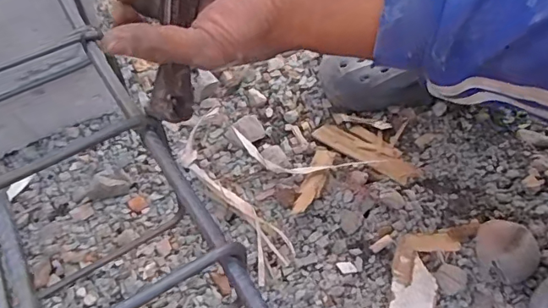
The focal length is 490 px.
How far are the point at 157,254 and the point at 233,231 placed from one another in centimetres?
8.2

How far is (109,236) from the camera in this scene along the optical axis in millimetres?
518

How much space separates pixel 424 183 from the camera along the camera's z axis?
55.3 centimetres

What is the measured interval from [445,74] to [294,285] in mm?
277

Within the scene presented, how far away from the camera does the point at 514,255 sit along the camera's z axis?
18.38 inches

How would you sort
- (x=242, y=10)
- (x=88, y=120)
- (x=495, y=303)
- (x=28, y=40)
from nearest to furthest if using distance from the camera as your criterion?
1. (x=242, y=10)
2. (x=495, y=303)
3. (x=28, y=40)
4. (x=88, y=120)

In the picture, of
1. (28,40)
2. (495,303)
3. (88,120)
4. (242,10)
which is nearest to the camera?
(242,10)

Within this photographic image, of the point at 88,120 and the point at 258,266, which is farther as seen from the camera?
the point at 88,120

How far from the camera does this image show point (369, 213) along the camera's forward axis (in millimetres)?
525

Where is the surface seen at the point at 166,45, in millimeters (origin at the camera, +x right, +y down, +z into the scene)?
(-61, -62, 279)

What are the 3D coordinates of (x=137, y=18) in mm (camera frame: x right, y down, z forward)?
(-83, -83, 301)

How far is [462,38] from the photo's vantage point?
0.27 metres

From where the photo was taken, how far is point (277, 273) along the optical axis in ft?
1.61

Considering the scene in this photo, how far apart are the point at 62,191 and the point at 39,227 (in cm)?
4.9

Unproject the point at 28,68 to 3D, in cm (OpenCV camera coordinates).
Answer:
(-26.7, -9.3, 53.5)

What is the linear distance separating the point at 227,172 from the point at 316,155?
0.11m

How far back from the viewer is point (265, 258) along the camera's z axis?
0.50 meters

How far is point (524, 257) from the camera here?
0.47 metres

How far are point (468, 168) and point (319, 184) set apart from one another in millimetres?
177

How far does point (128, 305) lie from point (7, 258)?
0.08 metres

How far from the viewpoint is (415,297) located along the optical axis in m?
0.46

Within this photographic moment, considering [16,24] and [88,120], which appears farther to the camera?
[88,120]

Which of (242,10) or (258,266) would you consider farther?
(258,266)
